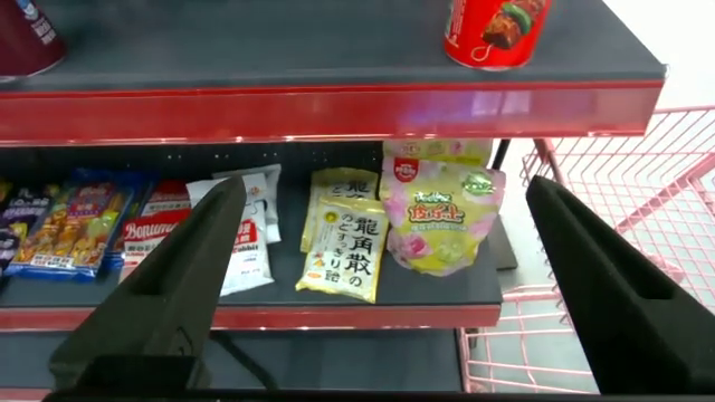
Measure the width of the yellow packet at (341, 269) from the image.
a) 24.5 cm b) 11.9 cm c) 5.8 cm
b

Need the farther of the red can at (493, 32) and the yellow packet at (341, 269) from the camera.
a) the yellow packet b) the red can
a

